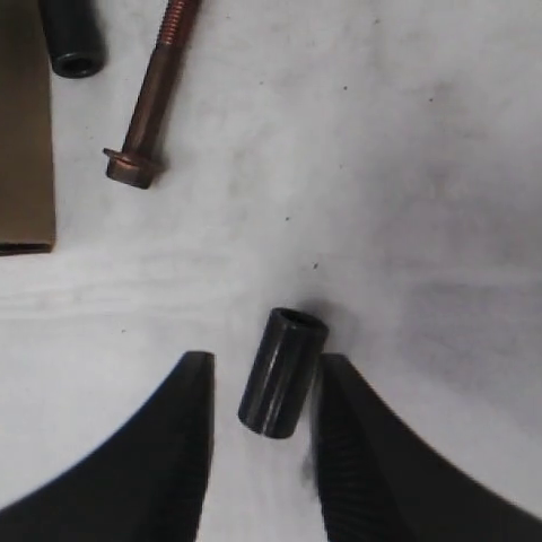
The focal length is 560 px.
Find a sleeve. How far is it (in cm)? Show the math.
Position in the image: (282, 370)
Endpoints: (262, 434), (302, 313)
Span in pixels = sqrt((302 - 262)^2 + (434 - 313)^2) = 127 px
Real span: about 3.6 cm
Distance from the camera = focal length * real span / span in pixels = 560 * 3.6 / 127 = 15.9 cm
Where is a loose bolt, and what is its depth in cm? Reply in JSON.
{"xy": [154, 103], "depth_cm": 17.9}
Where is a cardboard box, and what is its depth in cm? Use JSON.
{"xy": [5, 137], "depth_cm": 19.2}
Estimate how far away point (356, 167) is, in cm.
16.0
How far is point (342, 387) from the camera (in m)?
0.099
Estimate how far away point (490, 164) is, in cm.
14.5
